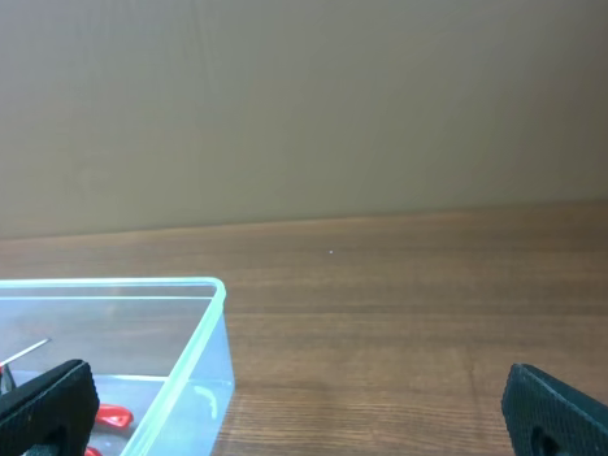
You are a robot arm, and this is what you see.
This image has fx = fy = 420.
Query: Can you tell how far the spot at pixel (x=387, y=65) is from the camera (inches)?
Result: Approximately 21 inches.
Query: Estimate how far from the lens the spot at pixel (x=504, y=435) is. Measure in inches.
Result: Approximately 11 inches.
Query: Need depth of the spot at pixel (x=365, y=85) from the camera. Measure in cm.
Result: Approximately 55 centimeters.
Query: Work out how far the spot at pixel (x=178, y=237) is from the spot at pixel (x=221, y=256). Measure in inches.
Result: Approximately 4 inches.
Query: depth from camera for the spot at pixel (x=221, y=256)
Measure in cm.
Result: Approximately 57 centimeters.
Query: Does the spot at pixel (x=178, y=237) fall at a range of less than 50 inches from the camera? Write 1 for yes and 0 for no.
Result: 1
